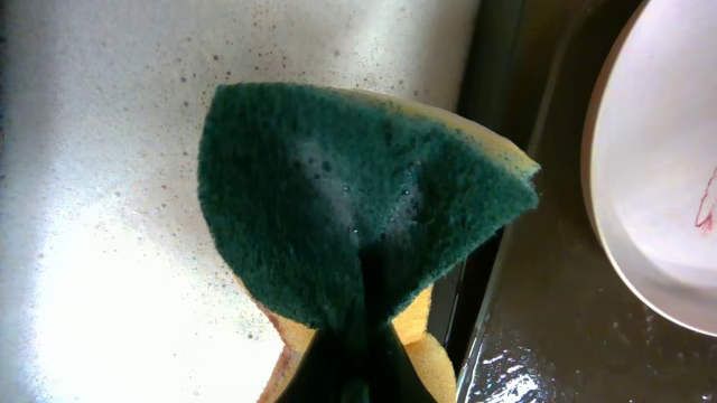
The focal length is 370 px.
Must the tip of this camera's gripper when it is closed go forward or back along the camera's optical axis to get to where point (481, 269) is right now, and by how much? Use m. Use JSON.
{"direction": "forward", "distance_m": 0.075}

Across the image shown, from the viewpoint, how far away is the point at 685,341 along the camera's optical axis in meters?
0.187

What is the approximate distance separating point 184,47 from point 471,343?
182mm

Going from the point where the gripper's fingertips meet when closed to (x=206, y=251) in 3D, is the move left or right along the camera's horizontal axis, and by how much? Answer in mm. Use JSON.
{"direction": "left", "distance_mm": 64}

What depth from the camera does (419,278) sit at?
0.081 metres

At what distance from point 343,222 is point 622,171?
0.149 metres

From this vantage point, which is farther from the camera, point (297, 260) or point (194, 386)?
point (194, 386)

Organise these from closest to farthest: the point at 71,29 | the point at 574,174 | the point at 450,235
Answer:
the point at 450,235 < the point at 71,29 < the point at 574,174

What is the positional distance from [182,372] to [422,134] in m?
0.151

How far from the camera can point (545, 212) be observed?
0.556 ft

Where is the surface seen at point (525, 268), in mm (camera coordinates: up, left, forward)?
(-31, -79, 173)

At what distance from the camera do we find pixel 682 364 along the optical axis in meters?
0.189

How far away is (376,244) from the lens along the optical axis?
0.274 feet

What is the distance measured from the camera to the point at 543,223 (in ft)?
0.558

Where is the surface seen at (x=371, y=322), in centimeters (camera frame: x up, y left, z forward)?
(-2.7, -0.3, 8.2)

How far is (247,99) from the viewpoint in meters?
0.081

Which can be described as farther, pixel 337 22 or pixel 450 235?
pixel 337 22

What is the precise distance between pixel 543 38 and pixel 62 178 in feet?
0.691

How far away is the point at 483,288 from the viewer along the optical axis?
172mm

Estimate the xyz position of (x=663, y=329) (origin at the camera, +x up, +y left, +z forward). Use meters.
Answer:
(-0.065, -0.156, 0.184)

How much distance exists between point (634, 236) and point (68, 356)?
26.1 centimetres

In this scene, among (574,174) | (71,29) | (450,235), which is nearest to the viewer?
(450,235)

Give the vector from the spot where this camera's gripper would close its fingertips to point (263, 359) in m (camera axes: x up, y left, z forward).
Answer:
(-0.037, 0.042, 0.067)

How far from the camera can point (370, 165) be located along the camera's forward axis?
0.081 m

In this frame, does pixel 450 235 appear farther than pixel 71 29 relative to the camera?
No

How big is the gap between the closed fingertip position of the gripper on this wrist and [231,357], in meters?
0.093

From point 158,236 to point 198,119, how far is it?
0.052 m
